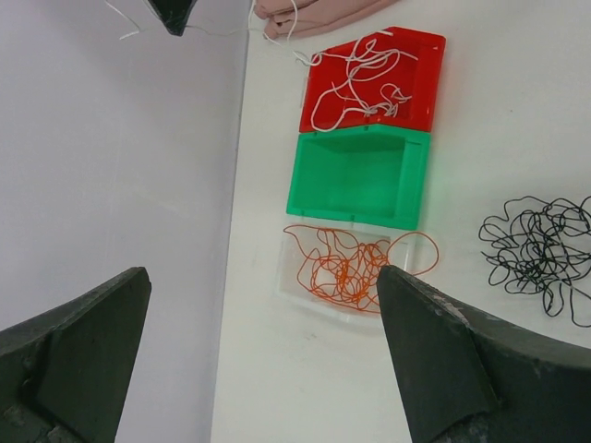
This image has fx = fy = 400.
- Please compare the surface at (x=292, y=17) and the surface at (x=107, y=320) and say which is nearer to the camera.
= surface at (x=107, y=320)
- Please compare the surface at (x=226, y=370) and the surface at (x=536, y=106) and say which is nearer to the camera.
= surface at (x=536, y=106)
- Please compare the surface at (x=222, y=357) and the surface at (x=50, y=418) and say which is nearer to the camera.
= surface at (x=50, y=418)
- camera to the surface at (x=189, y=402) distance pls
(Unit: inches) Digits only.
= 30.2
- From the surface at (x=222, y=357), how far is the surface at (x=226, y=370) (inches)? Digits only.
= 1.2
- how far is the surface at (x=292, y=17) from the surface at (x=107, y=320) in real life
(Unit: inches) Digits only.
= 28.9
